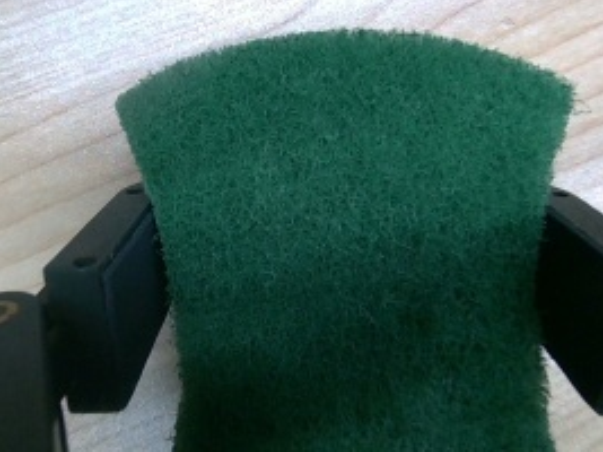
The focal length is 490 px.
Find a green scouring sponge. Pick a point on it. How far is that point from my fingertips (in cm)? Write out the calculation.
Where the fingertips would meet: at (335, 213), depth ≈ 11.4 cm
Green scouring sponge: at (344, 152), depth ≈ 7.2 cm
Forward = object depth - fingertip depth = 7.2 - 11.4 = -4.2 cm
Right of the fingertips ≈ -0.2 cm
Down from the fingertips ≈ -1.2 cm
Distance = √(forward² + right² + down²) = √((-4.2)² + (-0.2)² + (-1.2)²) = 4.4 cm
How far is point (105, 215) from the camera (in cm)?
7.7
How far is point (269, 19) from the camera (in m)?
0.107
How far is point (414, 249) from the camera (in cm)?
7.3
